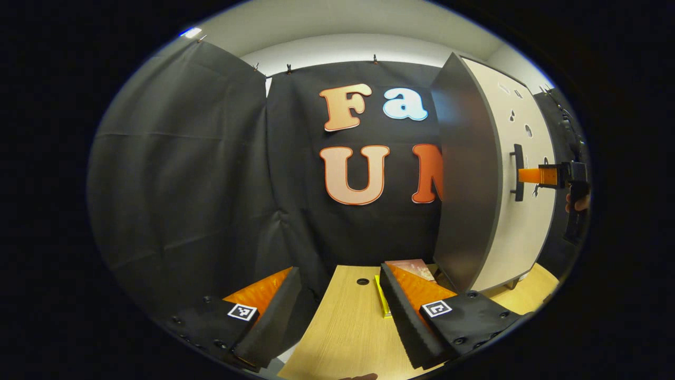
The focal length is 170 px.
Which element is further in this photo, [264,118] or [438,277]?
[264,118]

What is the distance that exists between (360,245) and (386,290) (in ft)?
2.629

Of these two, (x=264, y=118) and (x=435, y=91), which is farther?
(x=264, y=118)

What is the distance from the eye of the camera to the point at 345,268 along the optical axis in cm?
80.2

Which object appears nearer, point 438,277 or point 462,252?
point 462,252

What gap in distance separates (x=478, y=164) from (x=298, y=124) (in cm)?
91.7

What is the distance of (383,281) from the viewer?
5.14 inches

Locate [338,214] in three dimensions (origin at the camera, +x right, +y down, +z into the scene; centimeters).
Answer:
(1.0, 13.2, 89.2)

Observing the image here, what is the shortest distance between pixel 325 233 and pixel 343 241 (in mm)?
116

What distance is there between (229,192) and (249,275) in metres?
0.444

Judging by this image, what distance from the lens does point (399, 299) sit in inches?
3.30

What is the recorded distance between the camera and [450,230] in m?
0.505

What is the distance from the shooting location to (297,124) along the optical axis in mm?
904

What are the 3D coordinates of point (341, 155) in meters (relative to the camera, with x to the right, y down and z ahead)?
(0.023, -0.213, 0.853)

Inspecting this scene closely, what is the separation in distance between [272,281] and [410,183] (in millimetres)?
789

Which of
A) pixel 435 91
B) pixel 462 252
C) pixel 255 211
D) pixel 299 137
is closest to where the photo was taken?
pixel 462 252

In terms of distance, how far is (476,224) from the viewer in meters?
0.334

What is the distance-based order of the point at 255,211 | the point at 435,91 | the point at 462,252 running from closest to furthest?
the point at 462,252
the point at 435,91
the point at 255,211

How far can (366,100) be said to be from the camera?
815 mm

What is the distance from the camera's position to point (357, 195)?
0.850 m

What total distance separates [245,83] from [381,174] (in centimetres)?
99.7

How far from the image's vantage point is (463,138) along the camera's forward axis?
0.392 m

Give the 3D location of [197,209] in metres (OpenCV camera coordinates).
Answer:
(-0.490, 0.070, 0.440)
